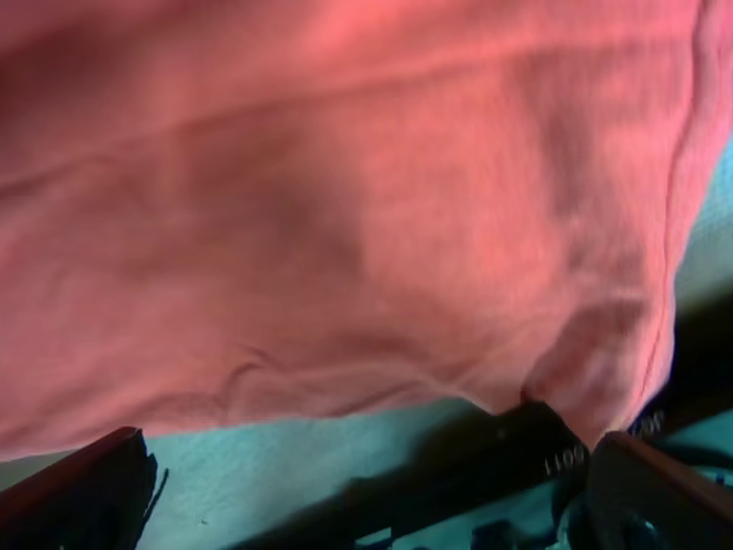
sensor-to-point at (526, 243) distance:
0.151 meters
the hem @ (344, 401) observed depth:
0.198 meters
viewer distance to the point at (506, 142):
0.133 meters
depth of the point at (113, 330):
0.186 meters
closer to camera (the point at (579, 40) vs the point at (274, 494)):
the point at (579, 40)
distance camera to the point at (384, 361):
0.184 meters
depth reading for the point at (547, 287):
0.160 meters
